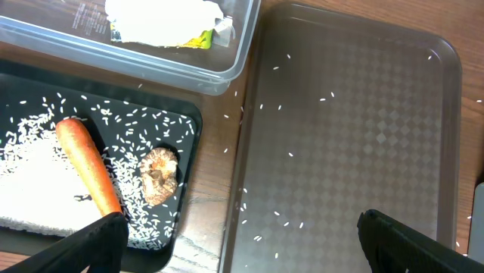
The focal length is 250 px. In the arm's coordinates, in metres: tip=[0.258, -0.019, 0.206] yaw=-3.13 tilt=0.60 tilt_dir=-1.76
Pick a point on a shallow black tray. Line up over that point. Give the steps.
Shallow black tray: pixel (350, 152)
Going straight down, the gripper lands at: (219, 185)
Gap right in the picture ≈ 0.174 m
Gap up in the picture ≈ 0.044 m
Picture right, in the arm's axes = (cos(yaw), sin(yaw)) = (cos(-3.13), sin(-3.13)) = (-1.000, -0.012)
Picture up, in the arm's axes = (-sin(yaw), cos(yaw)) = (0.012, -1.000)
Move = gap right × picture right + gap up × picture up = 0.174 × (-1.000, -0.012) + 0.044 × (0.012, -1.000) = (-0.173, -0.046) m
Goal = tip + move = (0.258, -0.019) + (-0.173, -0.046) = (0.085, -0.065) m
Length of the move = √((-0.173)² + (-0.046)²) = 0.179 m
Lined up already (within 0.02 m)? 0.179 ≥ 0.02, so no
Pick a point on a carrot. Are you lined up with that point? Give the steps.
Carrot: pixel (74, 139)
Going straight down, the gripper lands at: (219, 185)
Gap right in the picture ≈ -0.159 m
Gap up in the picture ≈ 0.050 m
Picture right, in the arm's axes = (cos(yaw), sin(yaw)) = (cos(-3.13), sin(-3.13)) = (-1.000, -0.012)
Picture up, in the arm's axes = (-sin(yaw), cos(yaw)) = (0.012, -1.000)
Move = gap right × picture right + gap up × picture up = -0.159 × (-1.000, -0.012) + 0.050 × (0.012, -1.000) = (0.160, -0.048) m
Goal = tip + move = (0.258, -0.019) + (0.160, -0.048) = (0.418, -0.067) m
Length of the move = √(0.160² + (-0.048)²) = 0.167 m
Lined up (within 0.02 m)? 0.167 ≥ 0.02, so no
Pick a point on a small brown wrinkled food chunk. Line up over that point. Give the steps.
Small brown wrinkled food chunk: pixel (159, 162)
Going straight down, the gripper lands at: (219, 185)
Gap right in the picture ≈ -0.071 m
Gap up in the picture ≈ 0.027 m
Picture right, in the arm's axes = (cos(yaw), sin(yaw)) = (cos(-3.13), sin(-3.13)) = (-1.000, -0.012)
Picture up, in the arm's axes = (-sin(yaw), cos(yaw)) = (0.012, -1.000)
Move = gap right × picture right + gap up × picture up = -0.071 × (-1.000, -0.012) + 0.027 × (0.012, -1.000) = (0.071, -0.026) m
Goal = tip + move = (0.258, -0.019) + (0.071, -0.026) = (0.329, -0.045) m
Length of the move = √(0.071² + (-0.026)²) = 0.076 m
Lined up already (within 0.02 m)? 0.076 ≥ 0.02, so no
